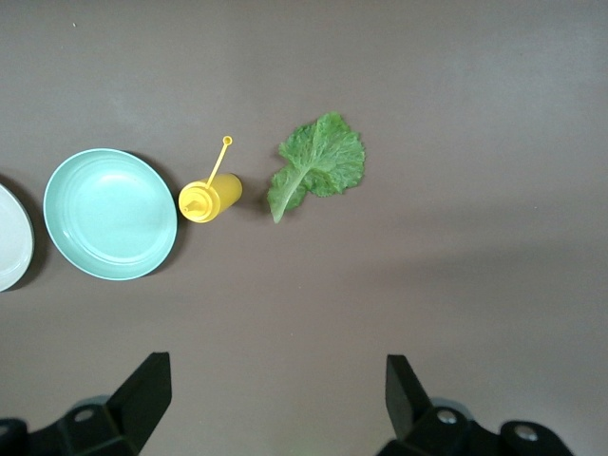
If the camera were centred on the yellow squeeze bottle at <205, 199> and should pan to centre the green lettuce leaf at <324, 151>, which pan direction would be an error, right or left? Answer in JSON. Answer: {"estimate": "left"}
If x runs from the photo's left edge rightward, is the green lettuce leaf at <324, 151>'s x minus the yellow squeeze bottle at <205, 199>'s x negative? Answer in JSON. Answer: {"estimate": "no"}
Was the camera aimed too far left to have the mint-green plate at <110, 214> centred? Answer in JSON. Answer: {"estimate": "no"}
